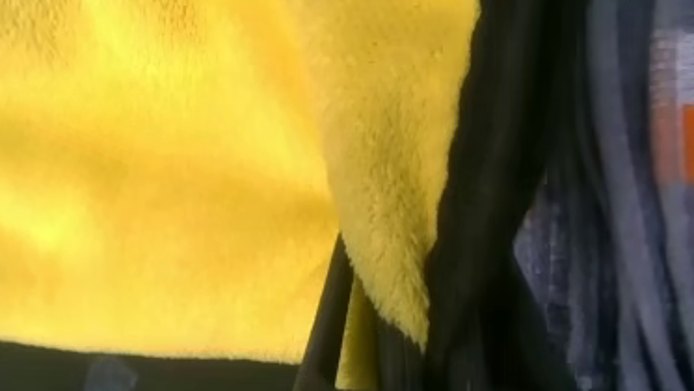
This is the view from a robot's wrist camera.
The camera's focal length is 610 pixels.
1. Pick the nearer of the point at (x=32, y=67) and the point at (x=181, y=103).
For the point at (x=32, y=67) versus the point at (x=181, y=103), closer to the camera is the point at (x=181, y=103).
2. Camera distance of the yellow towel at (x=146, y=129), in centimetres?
In camera coordinates, the yellow towel at (x=146, y=129) has a depth of 18.8 cm.
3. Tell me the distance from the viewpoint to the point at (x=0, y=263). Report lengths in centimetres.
The camera sees the point at (x=0, y=263) at a depth of 23.3 cm.
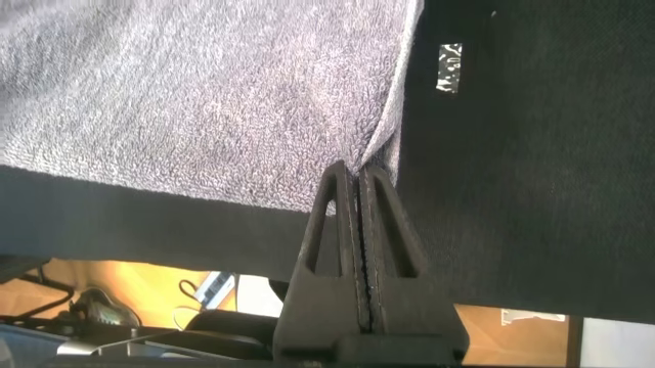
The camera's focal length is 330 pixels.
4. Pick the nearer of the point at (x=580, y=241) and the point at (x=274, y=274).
For the point at (x=580, y=241) versus the point at (x=274, y=274), closer to the camera is the point at (x=580, y=241).
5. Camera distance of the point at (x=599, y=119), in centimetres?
In camera coordinates, the point at (x=599, y=119) has a depth of 20.3 cm.
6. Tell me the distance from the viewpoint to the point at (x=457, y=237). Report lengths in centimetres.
The camera sees the point at (x=457, y=237) at a depth of 24.5 cm.
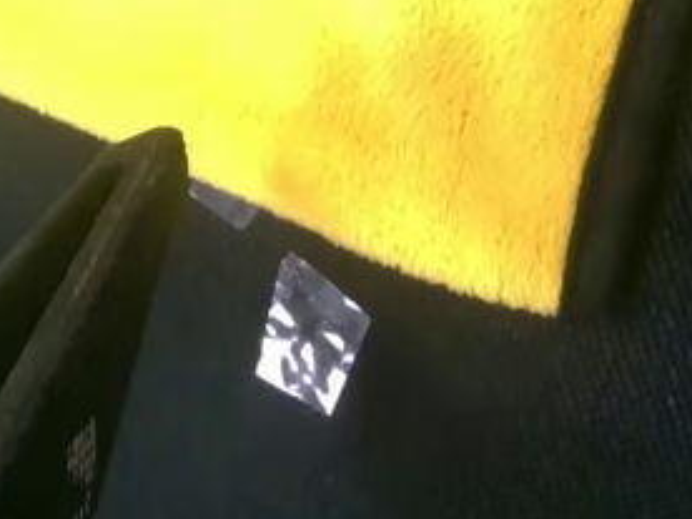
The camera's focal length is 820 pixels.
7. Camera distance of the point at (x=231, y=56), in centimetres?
In camera coordinates, the point at (x=231, y=56) has a depth of 14.8 cm.
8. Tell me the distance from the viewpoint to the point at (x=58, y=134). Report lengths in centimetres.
The camera sees the point at (x=58, y=134) at a depth of 17.0 cm.
